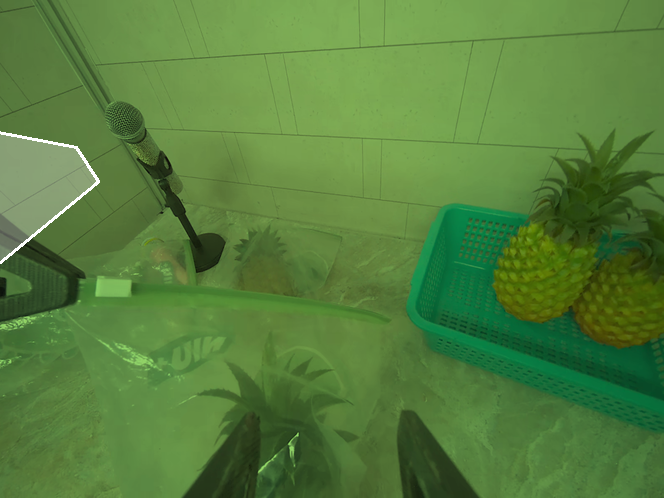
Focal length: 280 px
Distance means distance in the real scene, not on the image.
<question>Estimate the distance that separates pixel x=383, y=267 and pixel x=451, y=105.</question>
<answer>The Euclidean distance from pixel x=383, y=267 to pixel x=451, y=105 measures 287 millimetres.</answer>
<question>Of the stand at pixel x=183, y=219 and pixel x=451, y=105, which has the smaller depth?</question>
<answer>Of the two, the stand at pixel x=183, y=219 and pixel x=451, y=105, the one nearest the camera is pixel x=451, y=105.</answer>
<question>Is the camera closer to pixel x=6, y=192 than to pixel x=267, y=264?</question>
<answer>No</answer>
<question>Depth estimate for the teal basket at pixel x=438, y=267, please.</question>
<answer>The teal basket at pixel x=438, y=267 is at a depth of 480 millimetres.</answer>
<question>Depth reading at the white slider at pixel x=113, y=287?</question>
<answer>The estimated depth of the white slider at pixel x=113, y=287 from the camera is 143 millimetres.</answer>
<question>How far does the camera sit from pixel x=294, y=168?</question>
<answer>The estimated depth of pixel x=294, y=168 from the camera is 635 millimetres.</answer>
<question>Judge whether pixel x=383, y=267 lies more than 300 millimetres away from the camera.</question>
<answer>Yes</answer>
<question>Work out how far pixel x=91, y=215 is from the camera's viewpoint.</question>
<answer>The estimated depth of pixel x=91, y=215 from the camera is 719 millimetres.</answer>
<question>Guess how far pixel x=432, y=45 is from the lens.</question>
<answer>Seen from the camera, pixel x=432, y=45 lies at a depth of 414 millimetres.</answer>
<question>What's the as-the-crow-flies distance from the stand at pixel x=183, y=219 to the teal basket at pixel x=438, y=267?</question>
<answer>The segment joining the stand at pixel x=183, y=219 and the teal basket at pixel x=438, y=267 has a length of 523 millimetres.</answer>
